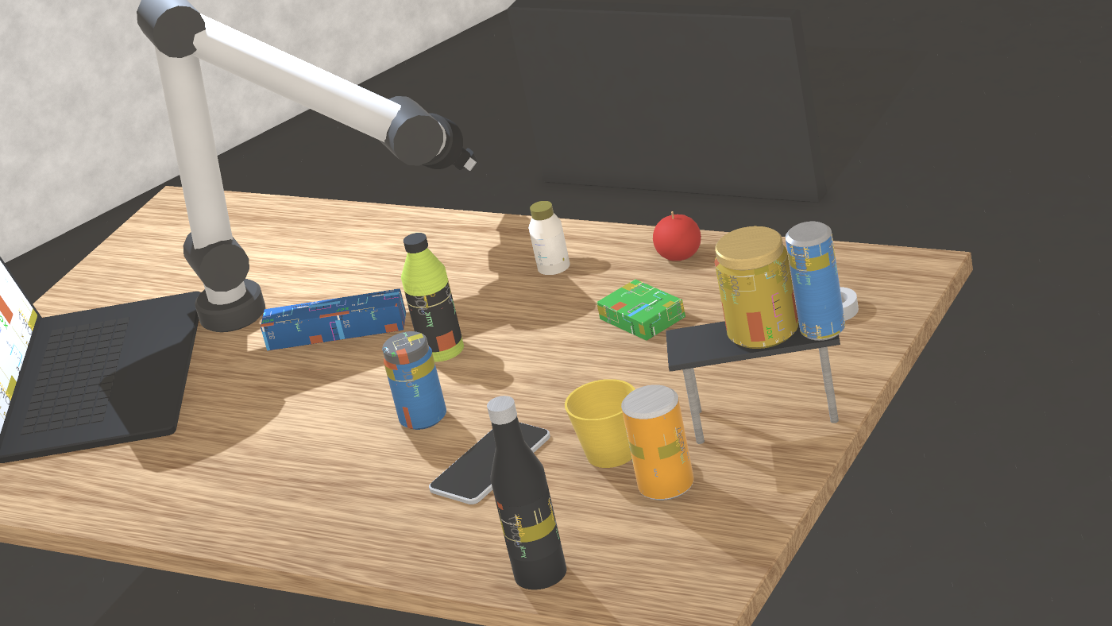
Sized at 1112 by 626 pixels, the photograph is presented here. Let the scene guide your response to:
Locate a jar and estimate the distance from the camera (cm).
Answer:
(414, 380), 307.5 cm

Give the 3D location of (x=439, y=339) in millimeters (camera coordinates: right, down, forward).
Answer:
(-150, 34, 3233)

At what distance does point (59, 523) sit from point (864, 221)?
2521mm

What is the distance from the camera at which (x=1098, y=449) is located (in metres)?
4.40

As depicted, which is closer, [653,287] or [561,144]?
[653,287]

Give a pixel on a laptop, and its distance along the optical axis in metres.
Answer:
[90, 372], 3.367 metres

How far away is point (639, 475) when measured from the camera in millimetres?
2886

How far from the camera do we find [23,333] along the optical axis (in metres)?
3.45

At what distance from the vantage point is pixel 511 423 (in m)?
2.70

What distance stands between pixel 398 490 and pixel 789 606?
133.3 centimetres

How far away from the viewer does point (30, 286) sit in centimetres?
567.8

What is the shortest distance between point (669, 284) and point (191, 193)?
647 mm

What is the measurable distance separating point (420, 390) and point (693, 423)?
0.35m

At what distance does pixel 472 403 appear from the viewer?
3.15 m

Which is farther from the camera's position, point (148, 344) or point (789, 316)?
point (148, 344)

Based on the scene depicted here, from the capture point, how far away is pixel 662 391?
286.4 centimetres

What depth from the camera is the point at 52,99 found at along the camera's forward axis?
575.1 centimetres

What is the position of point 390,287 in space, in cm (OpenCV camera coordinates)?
(-22.8, -3.4, 344.1)

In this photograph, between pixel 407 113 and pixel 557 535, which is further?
pixel 407 113
